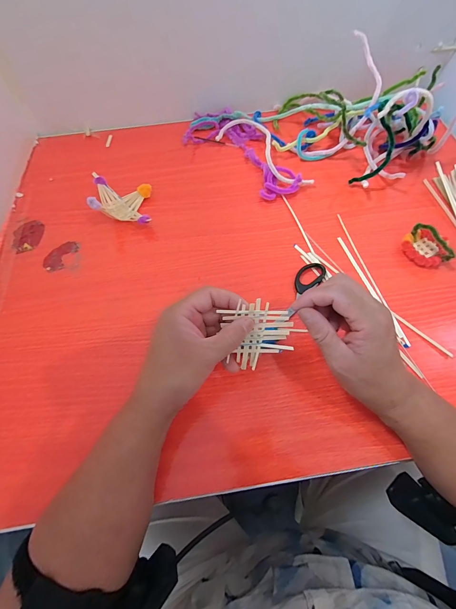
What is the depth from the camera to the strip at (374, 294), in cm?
38.1
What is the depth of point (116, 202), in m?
0.41
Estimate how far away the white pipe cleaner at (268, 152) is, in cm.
48.0
